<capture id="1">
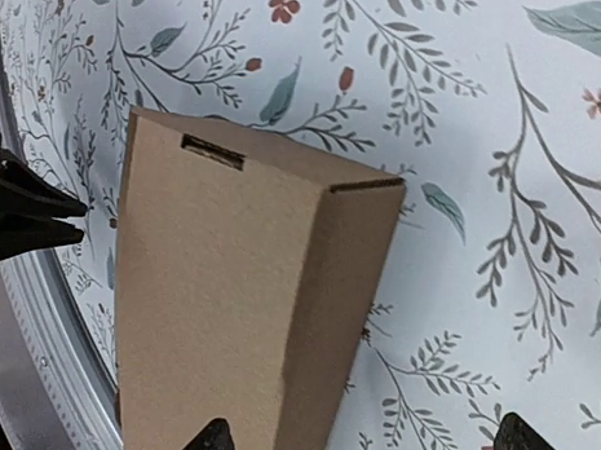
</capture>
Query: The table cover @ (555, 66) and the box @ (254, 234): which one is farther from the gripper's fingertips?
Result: the table cover
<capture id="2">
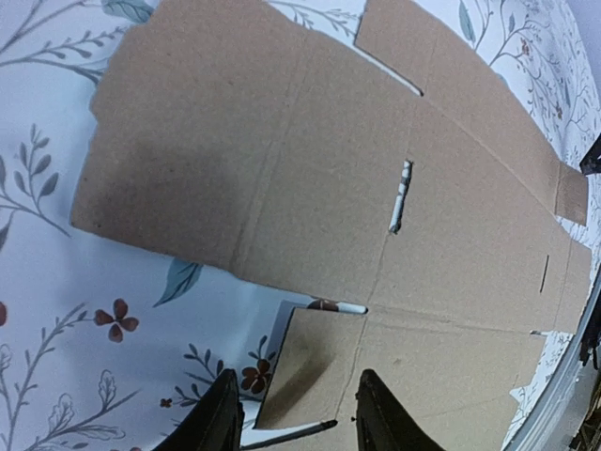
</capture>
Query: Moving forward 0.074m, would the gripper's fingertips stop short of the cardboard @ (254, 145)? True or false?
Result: false
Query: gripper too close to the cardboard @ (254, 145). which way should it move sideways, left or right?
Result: right
